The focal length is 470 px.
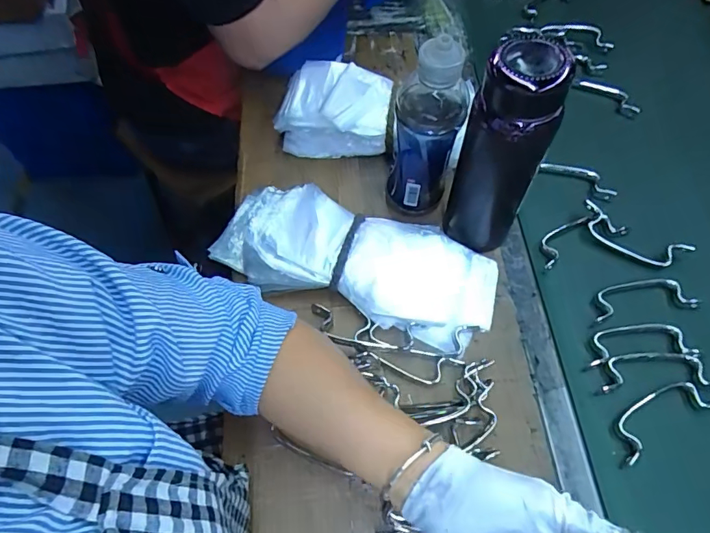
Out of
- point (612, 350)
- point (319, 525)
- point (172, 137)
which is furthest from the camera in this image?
point (172, 137)

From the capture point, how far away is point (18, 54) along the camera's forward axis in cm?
114.1

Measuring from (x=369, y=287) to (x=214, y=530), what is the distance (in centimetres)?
29.1

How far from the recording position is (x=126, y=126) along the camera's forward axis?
33.12 inches

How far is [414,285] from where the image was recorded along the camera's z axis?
0.510m

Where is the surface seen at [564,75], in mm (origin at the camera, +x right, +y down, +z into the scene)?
(161, -148, 362)

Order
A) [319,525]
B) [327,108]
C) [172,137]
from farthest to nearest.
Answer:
[172,137] > [327,108] > [319,525]

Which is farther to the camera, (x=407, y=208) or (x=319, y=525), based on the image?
(x=407, y=208)

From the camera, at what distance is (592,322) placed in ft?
1.688

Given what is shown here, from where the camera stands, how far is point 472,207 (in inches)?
20.49

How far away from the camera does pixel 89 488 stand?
0.205 metres

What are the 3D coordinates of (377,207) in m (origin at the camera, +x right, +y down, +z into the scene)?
(0.029, -0.076, 0.604)

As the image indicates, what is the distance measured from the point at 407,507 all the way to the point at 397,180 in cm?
34.9

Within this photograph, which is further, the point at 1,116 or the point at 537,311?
the point at 1,116

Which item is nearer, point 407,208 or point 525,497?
point 525,497

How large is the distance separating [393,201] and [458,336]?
184mm

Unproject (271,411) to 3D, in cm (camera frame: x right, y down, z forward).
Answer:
(-6.9, 11.9, 39.0)

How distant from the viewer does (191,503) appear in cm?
25.3

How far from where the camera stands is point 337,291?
513 millimetres

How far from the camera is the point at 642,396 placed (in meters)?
0.476

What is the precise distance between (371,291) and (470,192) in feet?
0.497

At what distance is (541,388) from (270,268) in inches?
12.29

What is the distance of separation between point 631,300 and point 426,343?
0.243 meters
